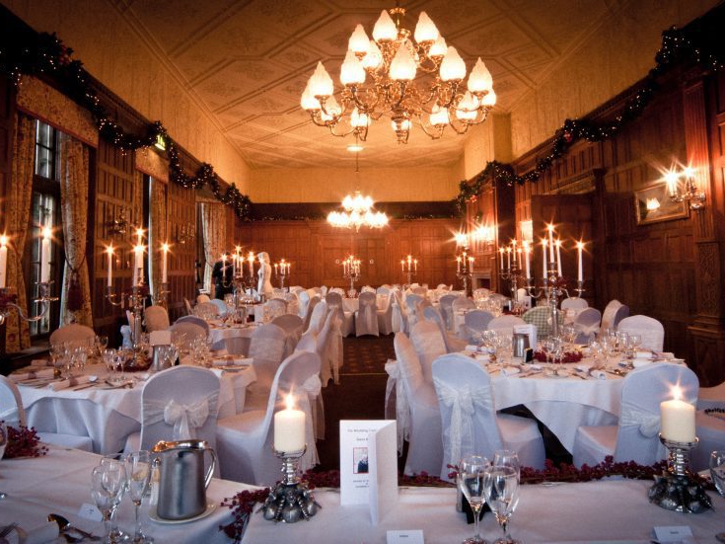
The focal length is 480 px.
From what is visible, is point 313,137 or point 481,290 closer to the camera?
point 481,290

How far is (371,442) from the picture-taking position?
127 centimetres

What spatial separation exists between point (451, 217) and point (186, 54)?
10805mm

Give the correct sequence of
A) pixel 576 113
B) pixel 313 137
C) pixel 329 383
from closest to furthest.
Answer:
pixel 329 383, pixel 576 113, pixel 313 137

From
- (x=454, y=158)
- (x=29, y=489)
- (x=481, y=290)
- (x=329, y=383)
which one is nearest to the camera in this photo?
(x=29, y=489)

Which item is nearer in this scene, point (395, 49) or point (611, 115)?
point (395, 49)

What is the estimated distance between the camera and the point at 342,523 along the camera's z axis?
128 centimetres

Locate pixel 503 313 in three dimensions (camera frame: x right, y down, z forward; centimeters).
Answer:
(209, 62, 725)

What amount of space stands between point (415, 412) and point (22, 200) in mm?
4779

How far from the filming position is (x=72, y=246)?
6219 mm

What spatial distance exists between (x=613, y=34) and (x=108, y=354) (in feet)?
26.4

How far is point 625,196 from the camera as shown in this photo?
7318 mm

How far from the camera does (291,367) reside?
113 inches

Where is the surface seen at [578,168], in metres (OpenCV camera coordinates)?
(3.82, -1.83, 8.67)

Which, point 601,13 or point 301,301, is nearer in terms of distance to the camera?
point 601,13

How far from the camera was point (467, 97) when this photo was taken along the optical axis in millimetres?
5411

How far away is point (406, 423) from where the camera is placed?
161 inches

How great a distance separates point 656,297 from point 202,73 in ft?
27.9

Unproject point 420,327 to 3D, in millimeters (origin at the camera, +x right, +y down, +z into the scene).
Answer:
(532, 508, 4464)

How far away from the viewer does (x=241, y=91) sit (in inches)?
395

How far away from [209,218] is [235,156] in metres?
2.42

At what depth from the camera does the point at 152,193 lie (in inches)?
345

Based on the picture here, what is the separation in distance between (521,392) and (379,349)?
646 centimetres
